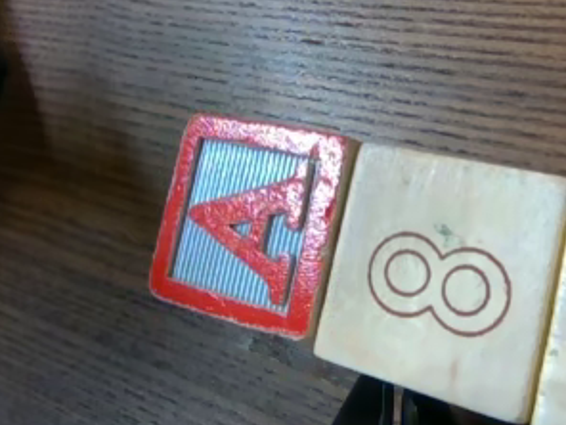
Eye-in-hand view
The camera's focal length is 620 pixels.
point column 29, row 131 camera distance: 16.8 centimeters
more remote of point column 142, row 334 and point column 509, row 219: Point column 142, row 334
closer: point column 563, row 43 or point column 43, row 362: Point column 563, row 43
